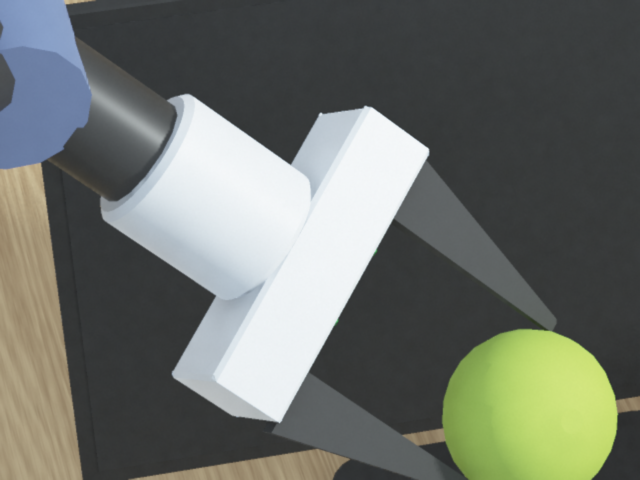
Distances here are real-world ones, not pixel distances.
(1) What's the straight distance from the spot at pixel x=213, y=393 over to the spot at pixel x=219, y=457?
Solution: 30 cm
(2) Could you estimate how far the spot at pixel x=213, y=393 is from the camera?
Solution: 94 cm
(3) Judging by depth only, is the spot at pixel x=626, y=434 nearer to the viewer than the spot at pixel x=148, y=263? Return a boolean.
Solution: false
